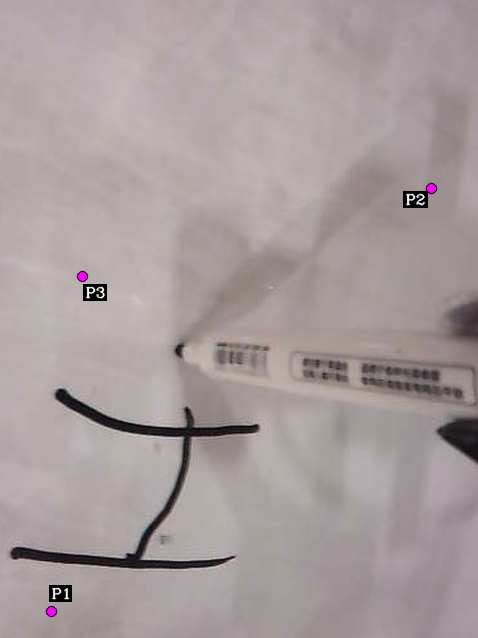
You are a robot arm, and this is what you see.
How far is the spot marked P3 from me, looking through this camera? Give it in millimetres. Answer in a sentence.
The image puts the spot marked P3 at a depth of 166 mm.

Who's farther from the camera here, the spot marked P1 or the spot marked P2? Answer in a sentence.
Between the spot marked P2 and the spot marked P1, the one that lies farther from the camera is the spot marked P2.

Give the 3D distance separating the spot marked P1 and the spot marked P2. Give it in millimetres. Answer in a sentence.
Taking depth into account, the spot marked P1 and the spot marked P2 are 198 mm apart.

